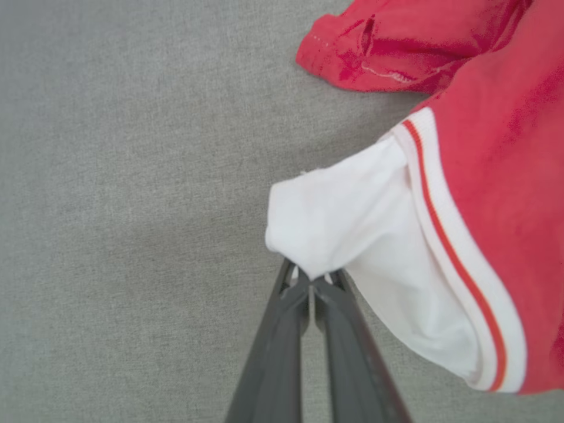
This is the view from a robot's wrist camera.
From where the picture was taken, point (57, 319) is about 20.6 centimeters away.
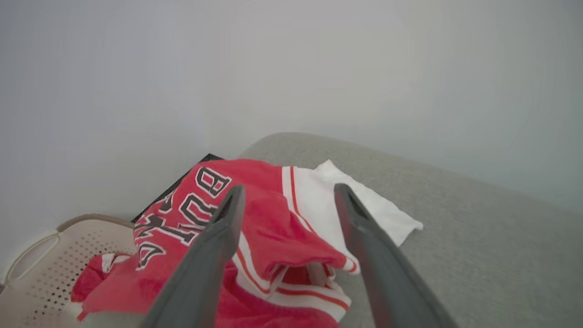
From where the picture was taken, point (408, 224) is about 22.2 centimeters away.
